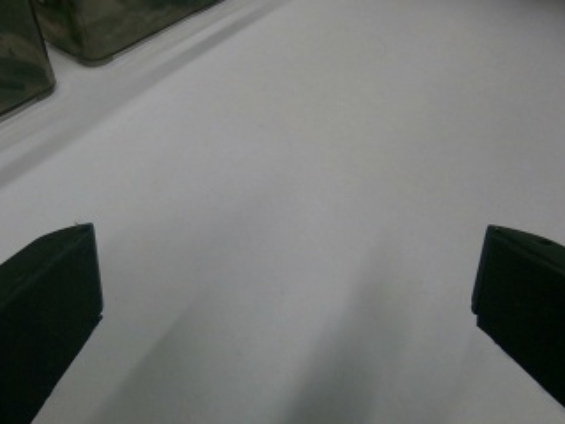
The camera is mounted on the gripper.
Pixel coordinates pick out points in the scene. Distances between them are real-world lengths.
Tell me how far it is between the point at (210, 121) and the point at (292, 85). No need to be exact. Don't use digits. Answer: five centimetres
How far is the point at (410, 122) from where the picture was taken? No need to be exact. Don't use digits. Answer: twenty-one centimetres
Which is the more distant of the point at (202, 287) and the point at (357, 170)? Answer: the point at (357, 170)
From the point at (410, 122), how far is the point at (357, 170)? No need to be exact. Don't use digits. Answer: five centimetres
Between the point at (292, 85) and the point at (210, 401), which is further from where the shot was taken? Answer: the point at (292, 85)
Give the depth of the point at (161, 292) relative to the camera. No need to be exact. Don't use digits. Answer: thirteen centimetres
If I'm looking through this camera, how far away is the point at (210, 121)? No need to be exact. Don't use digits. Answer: eighteen centimetres
